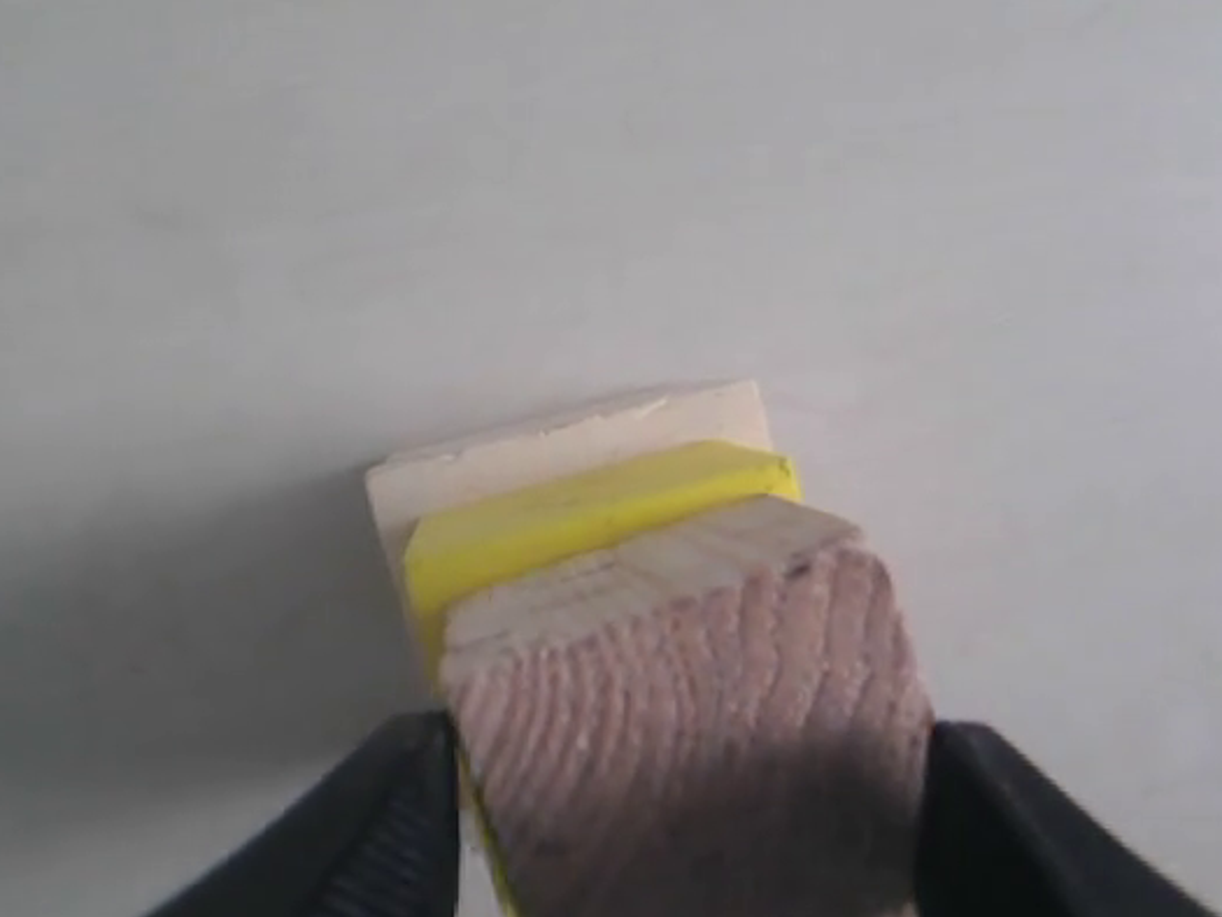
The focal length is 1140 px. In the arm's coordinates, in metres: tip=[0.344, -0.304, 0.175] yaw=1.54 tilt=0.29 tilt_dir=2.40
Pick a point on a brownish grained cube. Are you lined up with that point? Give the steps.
Brownish grained cube: at (690, 706)
Spot straight below the gripper: (703, 799)
Offset right in the image ≈ -0.002 m
Offset up in the image ≈ 0.010 m
Image right, in the arm's axes = (cos(yaw), sin(yaw)) = (cos(1.54), sin(1.54)) = (0.031, 1.000)
Image up, in the arm's axes = (-sin(yaw), cos(yaw)) = (-1.000, 0.031)
Move = offset right × image right + offset up × image up = -0.002 × (0.031, 1.000) + 0.010 × (-1.000, 0.031) = (-0.010, -0.002) m
Target = tip + move = (0.344, -0.304) + (-0.010, -0.002) = (0.334, -0.306) m
Distance to move = √((-0.010)² + (-0.002)²) = 0.010 m
Lined up (within 0.02 m)? 0.010 < 0.02, so yes
